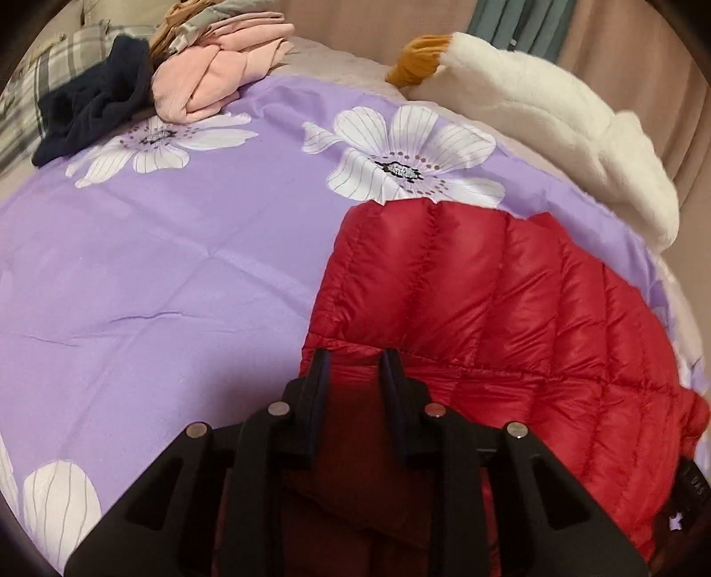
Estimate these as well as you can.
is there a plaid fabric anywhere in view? yes, at the upper left
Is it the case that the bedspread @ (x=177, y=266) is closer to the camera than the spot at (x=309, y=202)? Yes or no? yes
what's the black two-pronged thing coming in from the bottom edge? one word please gripper
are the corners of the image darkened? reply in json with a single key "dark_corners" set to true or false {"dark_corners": true}
